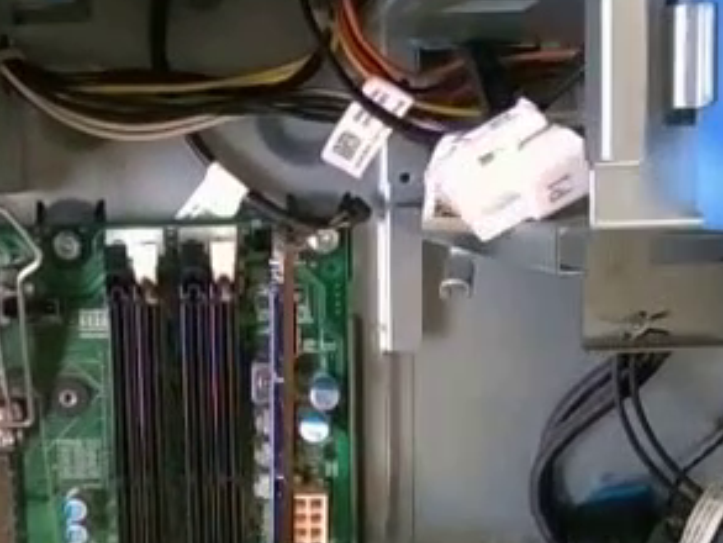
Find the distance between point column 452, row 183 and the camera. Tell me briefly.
In camera coordinates, point column 452, row 183 has a depth of 0.173 metres.

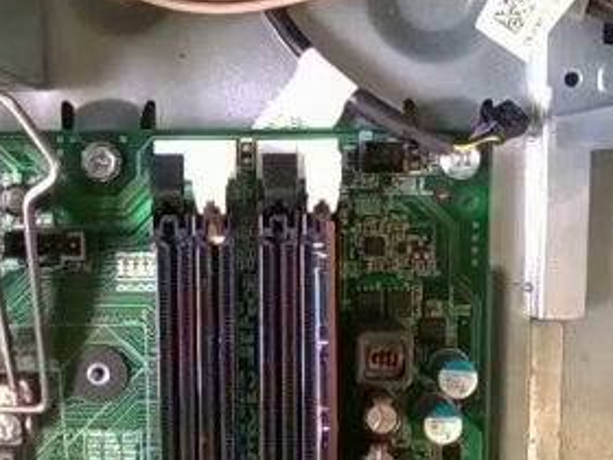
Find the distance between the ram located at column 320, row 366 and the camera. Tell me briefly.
In camera coordinates, the ram located at column 320, row 366 has a depth of 0.166 metres.

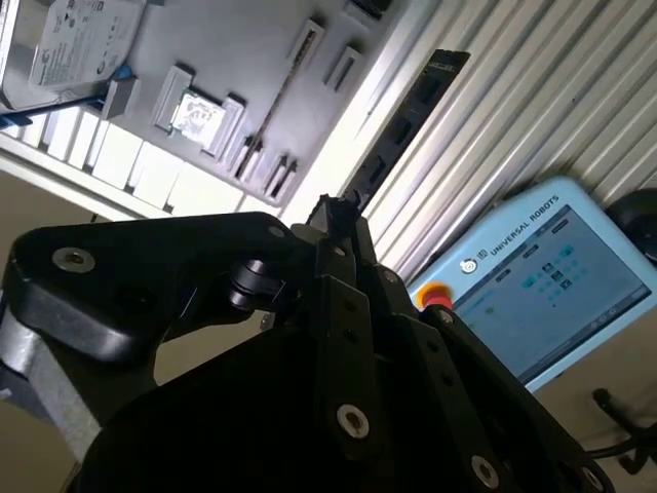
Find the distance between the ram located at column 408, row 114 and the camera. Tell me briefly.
In camera coordinates, the ram located at column 408, row 114 has a depth of 0.146 metres.

